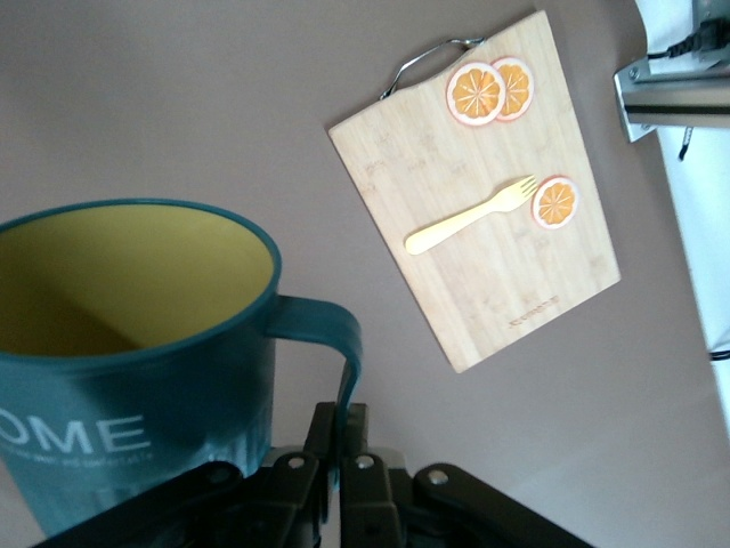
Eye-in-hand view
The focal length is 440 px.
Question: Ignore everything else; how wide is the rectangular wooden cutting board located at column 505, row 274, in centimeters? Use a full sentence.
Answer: Side to side, the width of the rectangular wooden cutting board located at column 505, row 274 is about 23.7 cm.

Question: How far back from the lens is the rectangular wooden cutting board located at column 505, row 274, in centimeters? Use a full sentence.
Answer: The range from the camera to the rectangular wooden cutting board located at column 505, row 274 is 51.5 cm.

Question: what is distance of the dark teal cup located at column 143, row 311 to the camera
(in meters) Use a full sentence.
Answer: The distance from the camera to the dark teal cup located at column 143, row 311 is 0.185 m.

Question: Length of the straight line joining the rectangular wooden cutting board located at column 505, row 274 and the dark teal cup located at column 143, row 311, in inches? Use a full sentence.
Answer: The actual distance between the rectangular wooden cutting board located at column 505, row 274 and the dark teal cup located at column 143, row 311 is close to 16.4 in.

